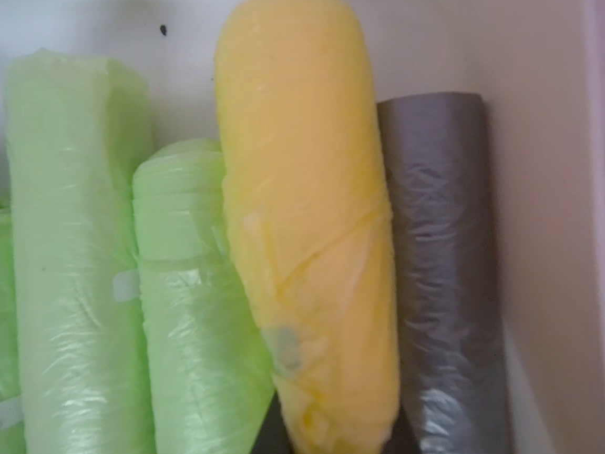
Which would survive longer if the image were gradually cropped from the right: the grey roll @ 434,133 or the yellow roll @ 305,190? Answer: The yellow roll
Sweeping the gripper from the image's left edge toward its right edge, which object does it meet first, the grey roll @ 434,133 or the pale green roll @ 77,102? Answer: The pale green roll
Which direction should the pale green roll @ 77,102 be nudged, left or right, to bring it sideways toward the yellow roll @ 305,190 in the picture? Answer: Right
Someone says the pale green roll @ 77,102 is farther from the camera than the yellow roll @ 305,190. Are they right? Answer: Yes
